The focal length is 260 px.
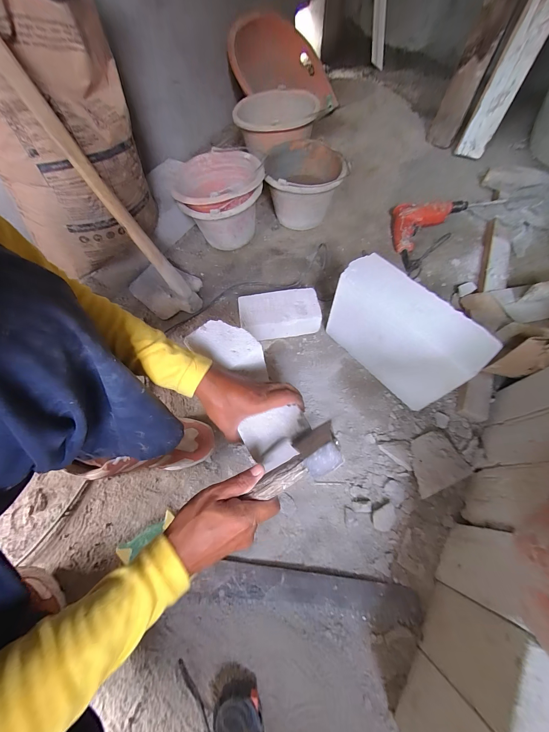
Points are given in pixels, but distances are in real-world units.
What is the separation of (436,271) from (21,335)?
3.020 ft

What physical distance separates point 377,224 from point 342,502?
0.846 m

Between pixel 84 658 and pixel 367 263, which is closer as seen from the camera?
pixel 84 658

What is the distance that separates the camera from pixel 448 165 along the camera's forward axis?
3.299 ft

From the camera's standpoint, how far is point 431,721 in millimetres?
336

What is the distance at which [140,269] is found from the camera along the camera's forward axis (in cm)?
81.6

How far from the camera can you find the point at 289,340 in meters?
0.684

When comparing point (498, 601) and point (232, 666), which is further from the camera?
point (232, 666)

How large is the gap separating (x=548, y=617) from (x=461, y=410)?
0.382 m

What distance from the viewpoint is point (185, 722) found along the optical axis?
0.405m

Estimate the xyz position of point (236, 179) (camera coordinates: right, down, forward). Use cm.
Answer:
(-11.6, -57.1, 79.9)

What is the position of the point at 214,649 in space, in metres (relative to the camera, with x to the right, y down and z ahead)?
(-0.101, 0.477, 0.439)

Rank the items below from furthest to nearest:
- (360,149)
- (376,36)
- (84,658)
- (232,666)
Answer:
(376,36) > (360,149) > (232,666) > (84,658)

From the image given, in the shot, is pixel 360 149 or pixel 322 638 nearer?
pixel 322 638

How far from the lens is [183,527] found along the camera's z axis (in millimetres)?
285

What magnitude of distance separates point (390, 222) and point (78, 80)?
0.838 meters

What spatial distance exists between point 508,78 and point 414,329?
1.038 m

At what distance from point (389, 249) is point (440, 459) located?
635mm

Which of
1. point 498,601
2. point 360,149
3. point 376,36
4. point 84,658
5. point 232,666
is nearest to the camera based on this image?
point 84,658

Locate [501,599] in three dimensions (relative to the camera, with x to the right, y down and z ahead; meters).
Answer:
(0.279, 0.287, 0.321)

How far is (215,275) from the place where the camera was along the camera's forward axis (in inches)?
31.31

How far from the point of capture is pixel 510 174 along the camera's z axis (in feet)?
2.860

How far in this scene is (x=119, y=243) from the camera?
66.7cm
